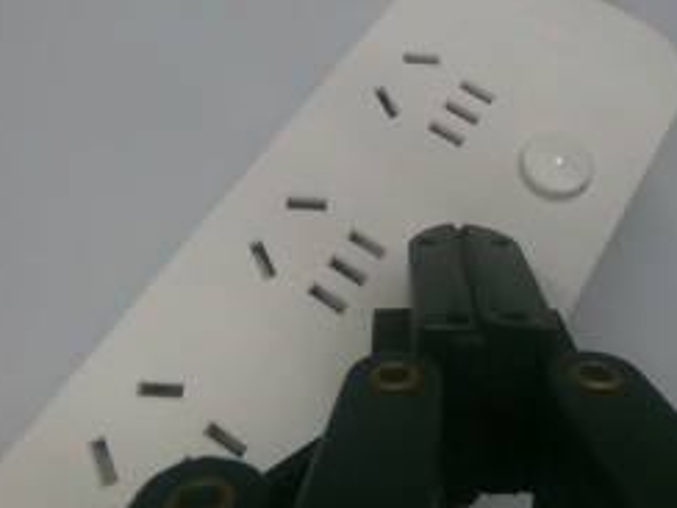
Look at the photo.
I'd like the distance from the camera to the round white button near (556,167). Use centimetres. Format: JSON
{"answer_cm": 11.5}
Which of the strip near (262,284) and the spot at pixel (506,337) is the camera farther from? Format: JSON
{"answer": "strip near (262,284)"}
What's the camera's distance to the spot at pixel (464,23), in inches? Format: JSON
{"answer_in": 5.1}
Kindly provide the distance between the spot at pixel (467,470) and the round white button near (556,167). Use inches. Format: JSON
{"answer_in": 2.5}
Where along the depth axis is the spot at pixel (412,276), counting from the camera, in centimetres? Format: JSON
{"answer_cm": 8.3}
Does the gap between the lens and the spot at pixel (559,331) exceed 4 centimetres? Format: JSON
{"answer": true}
